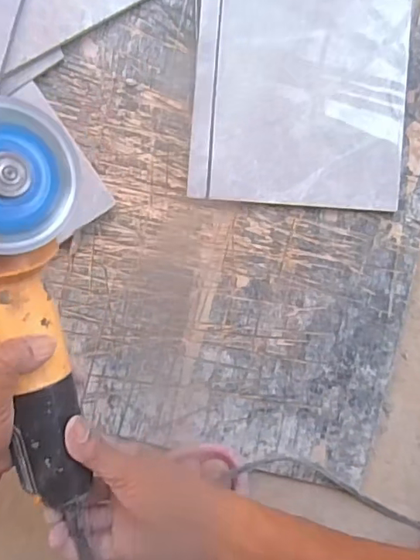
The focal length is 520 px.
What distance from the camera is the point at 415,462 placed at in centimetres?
51.8

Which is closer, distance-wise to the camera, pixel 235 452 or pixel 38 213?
pixel 38 213

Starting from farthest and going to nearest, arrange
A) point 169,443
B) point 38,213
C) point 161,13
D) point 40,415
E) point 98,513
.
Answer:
point 169,443 → point 161,13 → point 98,513 → point 40,415 → point 38,213

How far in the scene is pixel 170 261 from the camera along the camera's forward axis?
506mm

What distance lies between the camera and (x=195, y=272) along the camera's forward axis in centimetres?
50.5

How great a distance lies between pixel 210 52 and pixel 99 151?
142mm

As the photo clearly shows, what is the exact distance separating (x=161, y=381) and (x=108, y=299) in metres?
0.10

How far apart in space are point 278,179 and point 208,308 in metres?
0.14

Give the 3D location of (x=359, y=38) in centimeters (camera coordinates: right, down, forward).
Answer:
(14.2, -23.1, 47.6)

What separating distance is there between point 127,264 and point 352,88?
275 mm

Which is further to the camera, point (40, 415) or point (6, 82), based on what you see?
point (6, 82)

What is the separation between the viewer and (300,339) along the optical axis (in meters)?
0.51

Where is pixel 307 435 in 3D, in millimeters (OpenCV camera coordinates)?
(93, 148, 513)

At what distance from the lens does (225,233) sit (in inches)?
19.73

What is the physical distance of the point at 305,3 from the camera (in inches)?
18.52

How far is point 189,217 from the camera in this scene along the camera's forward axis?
501 millimetres

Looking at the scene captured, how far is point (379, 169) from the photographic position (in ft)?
1.60

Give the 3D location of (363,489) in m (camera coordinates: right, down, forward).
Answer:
(0.144, 0.195, 0.508)

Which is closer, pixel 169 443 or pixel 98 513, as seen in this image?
pixel 98 513

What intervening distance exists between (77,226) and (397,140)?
31.5cm

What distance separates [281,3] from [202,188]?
0.19m

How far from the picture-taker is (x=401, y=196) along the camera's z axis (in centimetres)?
50.2

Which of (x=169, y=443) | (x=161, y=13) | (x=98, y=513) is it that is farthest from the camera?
(x=169, y=443)
